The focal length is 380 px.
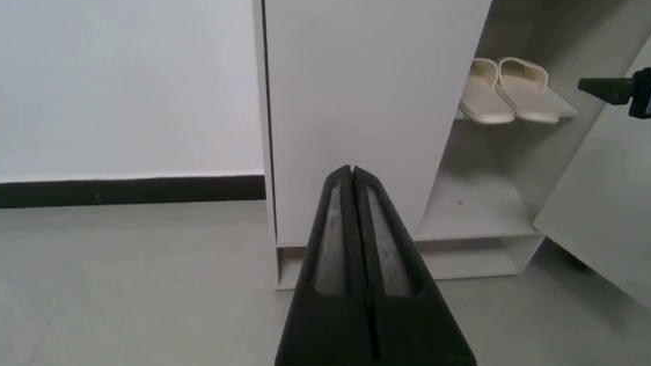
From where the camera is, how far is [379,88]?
40.2 cm

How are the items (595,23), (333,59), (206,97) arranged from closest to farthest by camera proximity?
(333,59), (595,23), (206,97)

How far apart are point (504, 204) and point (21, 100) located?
0.824m

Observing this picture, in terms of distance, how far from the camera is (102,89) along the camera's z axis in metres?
0.611

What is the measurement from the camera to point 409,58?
38.4 centimetres

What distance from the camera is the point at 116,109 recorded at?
0.634 meters

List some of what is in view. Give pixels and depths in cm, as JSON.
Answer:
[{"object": "pale grey tiled floor", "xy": [103, 295], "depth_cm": 61.3}]

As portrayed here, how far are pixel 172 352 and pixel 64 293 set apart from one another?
0.225 metres

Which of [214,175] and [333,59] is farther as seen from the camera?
[214,175]

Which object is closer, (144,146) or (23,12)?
(23,12)

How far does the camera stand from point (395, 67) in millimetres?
390

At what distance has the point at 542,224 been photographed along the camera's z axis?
588 millimetres

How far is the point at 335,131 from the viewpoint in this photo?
43.0 cm

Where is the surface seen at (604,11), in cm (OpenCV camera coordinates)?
(35.5, -21.9, 48.3)

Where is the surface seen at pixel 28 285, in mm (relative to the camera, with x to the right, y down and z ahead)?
(-505, 174, 618)

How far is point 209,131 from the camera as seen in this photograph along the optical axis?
0.679 metres

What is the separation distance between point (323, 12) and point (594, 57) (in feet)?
1.274

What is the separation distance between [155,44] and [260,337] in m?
0.483
